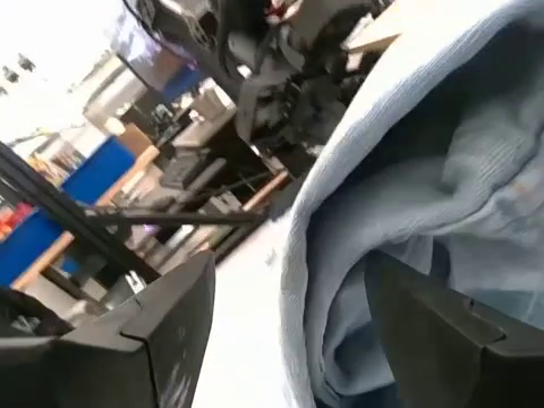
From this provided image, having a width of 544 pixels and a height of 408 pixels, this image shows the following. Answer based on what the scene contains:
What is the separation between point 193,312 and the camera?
79 millimetres

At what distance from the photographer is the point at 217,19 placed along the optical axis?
0.391m

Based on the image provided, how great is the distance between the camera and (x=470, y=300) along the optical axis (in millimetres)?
75

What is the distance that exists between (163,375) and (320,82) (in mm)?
280

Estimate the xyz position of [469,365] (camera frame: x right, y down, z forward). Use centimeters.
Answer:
(3.3, 2.7, 6.3)

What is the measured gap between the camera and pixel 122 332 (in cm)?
5.9

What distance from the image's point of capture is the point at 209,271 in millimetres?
91

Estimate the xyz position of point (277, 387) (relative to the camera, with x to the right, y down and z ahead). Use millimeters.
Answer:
(5, 197, 393)

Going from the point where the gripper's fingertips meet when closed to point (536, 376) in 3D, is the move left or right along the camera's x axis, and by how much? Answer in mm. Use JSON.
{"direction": "right", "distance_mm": 29}

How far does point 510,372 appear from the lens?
55 mm

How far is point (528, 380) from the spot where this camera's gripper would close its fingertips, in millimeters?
65

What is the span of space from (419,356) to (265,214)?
0.641 metres

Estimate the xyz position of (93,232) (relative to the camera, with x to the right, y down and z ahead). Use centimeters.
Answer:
(-31.2, 5.1, 62.6)

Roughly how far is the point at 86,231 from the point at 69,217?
0.037m

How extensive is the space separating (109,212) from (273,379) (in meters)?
0.412

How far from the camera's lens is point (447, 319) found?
6.9 cm

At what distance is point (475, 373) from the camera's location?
6.2 centimetres

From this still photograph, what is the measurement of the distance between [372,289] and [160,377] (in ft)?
0.198

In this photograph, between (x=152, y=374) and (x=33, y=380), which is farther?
(x=152, y=374)

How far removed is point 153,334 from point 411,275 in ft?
0.195

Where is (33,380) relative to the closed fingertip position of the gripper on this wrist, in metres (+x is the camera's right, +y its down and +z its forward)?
(-0.029, -0.002, -0.076)

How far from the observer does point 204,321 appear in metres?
0.090
